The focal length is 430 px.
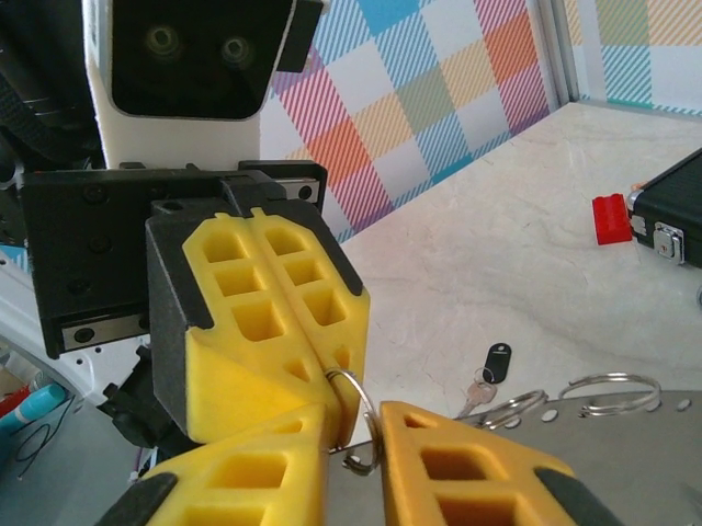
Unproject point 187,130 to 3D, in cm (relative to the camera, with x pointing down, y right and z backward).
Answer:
(-4.0, -4.8, -12.9)

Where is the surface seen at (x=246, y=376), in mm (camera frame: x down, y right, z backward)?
(24, -21, -92)

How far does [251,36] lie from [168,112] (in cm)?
3.1

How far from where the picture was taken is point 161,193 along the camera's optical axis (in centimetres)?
12.4

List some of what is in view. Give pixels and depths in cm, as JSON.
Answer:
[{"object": "table", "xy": [528, 274], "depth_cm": 49.1}, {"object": "key", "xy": [490, 370], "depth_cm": 41.5}]

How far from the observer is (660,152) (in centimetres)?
54.2

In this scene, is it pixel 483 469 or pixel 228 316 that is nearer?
pixel 483 469

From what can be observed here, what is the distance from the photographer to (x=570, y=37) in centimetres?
72.1

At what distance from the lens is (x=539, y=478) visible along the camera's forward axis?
6.1cm

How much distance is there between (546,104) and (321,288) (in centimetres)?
84.9

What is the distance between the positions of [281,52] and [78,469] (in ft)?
2.269

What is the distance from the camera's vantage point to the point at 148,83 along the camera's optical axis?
109 millimetres

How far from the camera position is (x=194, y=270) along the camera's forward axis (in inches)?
4.03

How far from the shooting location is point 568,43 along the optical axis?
28.65 inches

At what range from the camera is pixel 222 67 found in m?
0.113

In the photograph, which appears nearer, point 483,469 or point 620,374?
point 483,469

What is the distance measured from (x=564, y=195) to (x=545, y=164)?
0.093 metres

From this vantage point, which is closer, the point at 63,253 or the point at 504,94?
the point at 63,253
